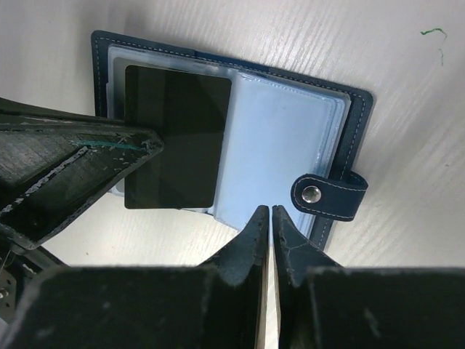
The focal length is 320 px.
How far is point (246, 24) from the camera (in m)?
0.170
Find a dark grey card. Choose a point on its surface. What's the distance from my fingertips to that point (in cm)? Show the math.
Where the fingertips would meet: at (269, 211), depth ~ 15.0 cm
Dark grey card: at (177, 138), depth ~ 18.1 cm
Ahead = object depth - fingertip depth = 18.1 - 15.0 = 3.1 cm
Right of the fingertips ~ -5.4 cm
Down from the fingertips ~ -3.8 cm
Distance = sqrt(ahead**2 + right**2 + down**2) = sqrt(3.1**2 + (-5.4)**2 + (-3.8)**2) = 7.3 cm
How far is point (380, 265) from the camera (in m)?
0.187
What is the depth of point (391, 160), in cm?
16.5
